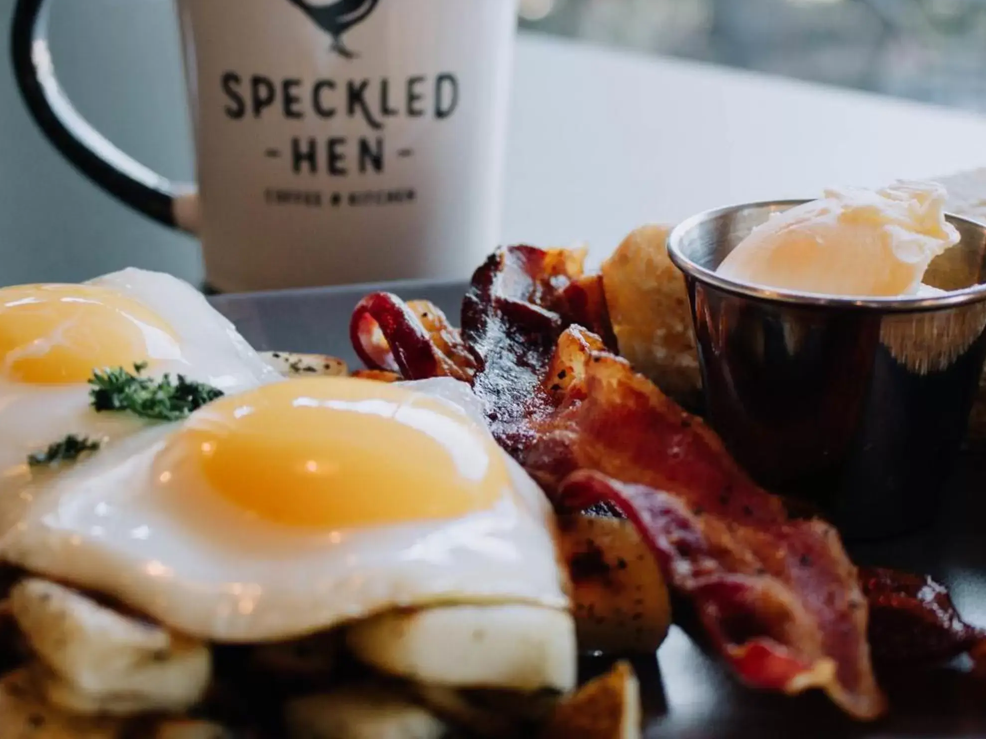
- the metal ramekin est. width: 63 mm.
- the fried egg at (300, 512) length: 91 mm.
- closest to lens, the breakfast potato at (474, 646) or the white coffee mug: The breakfast potato.
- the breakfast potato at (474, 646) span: 36 mm.
